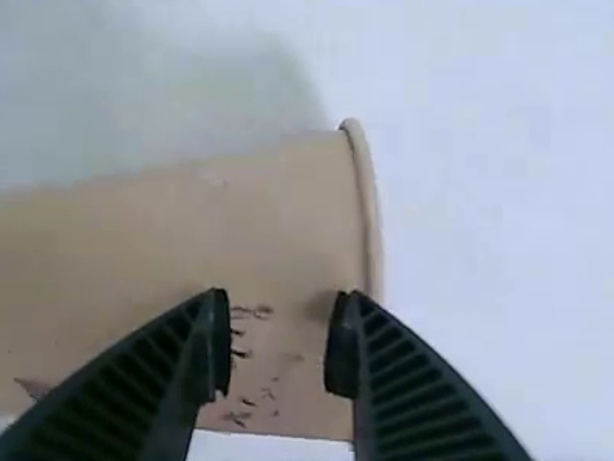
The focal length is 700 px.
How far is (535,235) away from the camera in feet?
0.657

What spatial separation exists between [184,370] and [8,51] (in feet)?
0.353

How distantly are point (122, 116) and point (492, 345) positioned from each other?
5.04 inches

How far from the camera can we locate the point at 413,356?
114 millimetres

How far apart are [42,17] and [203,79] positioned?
42mm

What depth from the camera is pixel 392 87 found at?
0.181 metres

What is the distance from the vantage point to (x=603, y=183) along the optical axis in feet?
0.637

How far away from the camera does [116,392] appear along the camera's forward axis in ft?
0.338

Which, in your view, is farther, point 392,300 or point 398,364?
point 392,300

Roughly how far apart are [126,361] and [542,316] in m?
0.142

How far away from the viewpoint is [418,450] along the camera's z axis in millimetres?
93

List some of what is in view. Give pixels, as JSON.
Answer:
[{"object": "paper cup", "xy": [149, 260]}]

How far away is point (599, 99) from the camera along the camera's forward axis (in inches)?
7.26

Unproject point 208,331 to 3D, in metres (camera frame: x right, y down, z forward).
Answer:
(-0.018, 0.018, 0.123)

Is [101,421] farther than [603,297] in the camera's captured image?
No

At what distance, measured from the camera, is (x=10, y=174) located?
187 millimetres

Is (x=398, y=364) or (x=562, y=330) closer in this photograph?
(x=398, y=364)

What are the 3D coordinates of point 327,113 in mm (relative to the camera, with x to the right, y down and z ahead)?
(5, -31, 184)
